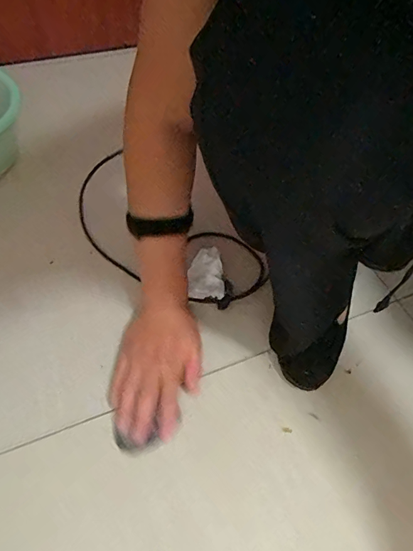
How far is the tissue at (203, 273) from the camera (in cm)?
54.8
